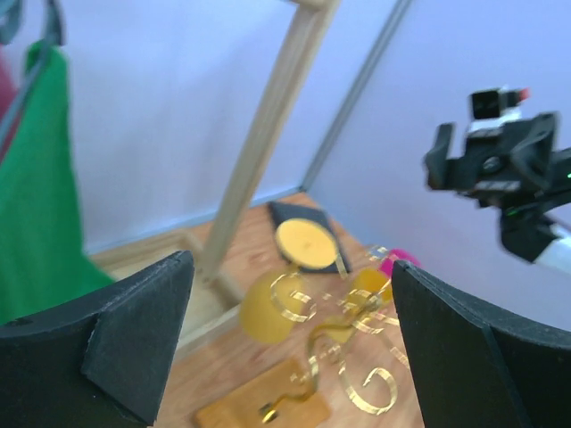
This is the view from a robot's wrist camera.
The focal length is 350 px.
### Which direction should the gripper move sideways to line up with the wooden post at (286, 67)?
left

### To reach the green garment at (46, 271), which way would the wooden post at (286, 67) need to slide across the image, right or left?
left

### in the picture, is the green garment at (46, 271) down or up relative to the wooden post at (286, 67)?
down

### Does pushing the gripper 50 cm ahead make its fingertips overshoot the wooden post at (286, 67)? (yes/no)
yes

### If the gripper travels 20 cm the way it's pointing, do its fingertips pass the point level with the green garment at (46, 271)? (yes/no)
yes

